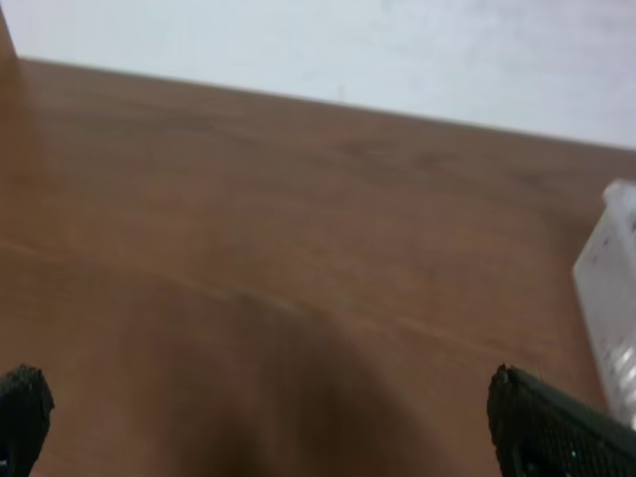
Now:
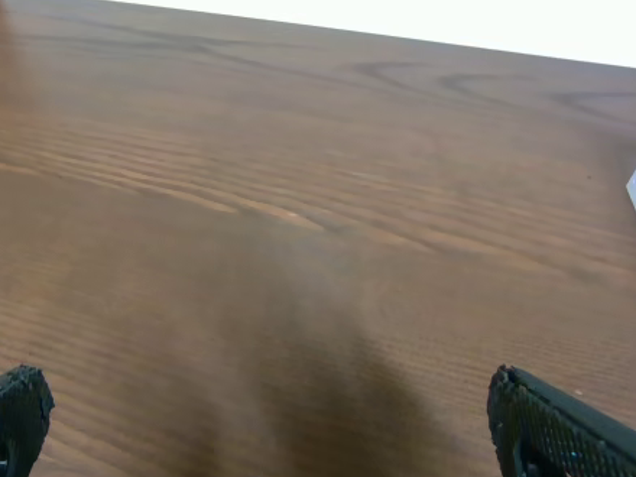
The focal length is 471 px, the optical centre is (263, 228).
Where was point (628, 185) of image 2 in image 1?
[573, 269]
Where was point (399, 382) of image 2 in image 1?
[367, 459]
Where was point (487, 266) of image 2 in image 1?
[447, 350]
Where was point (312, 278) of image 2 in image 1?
[298, 362]
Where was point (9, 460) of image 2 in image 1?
on the gripper
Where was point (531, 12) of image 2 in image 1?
[499, 94]
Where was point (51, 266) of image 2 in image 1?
[78, 352]
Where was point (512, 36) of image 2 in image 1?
[483, 114]
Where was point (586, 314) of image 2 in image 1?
hidden
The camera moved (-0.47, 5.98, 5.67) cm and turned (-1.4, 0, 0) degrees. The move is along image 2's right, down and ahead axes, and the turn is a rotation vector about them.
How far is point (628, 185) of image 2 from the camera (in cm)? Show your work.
Same point in image 1: (573, 269)
Lens distortion: small
With the camera's turn undone = (573, 269) rotated by (1.4, 0, 0) degrees = (572, 257)
Parallax in y = 257 - 185 = 72 px
Pixels from centre = 257 - 228 = 29 px
Depth = (focal length · move down - pixels from centre · move ahead) / parallax = (471 · 5.98 - 29 · 5.67) / 72 = (2816.58 - 164.43) / 72 = 2652.15 / 72 = 36.8 cm
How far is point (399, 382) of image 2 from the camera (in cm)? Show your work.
Same point in image 1: (367, 459)
Lens distortion: small
With the camera's turn undone = (367, 459) rotated by (1.4, 0, 0) degrees = (366, 445)
Parallax in y = 445 - 382 = 63 px
Pixels from centre = 445 - 228 = 217 px
Depth = (focal length · move down - pixels from centre · move ahead) / parallax = (471 · 5.98 - 217 · 5.67) / 63 = (2816.58 - 1230.39) / 63 = 1586.19 / 63 = 25.2 cm
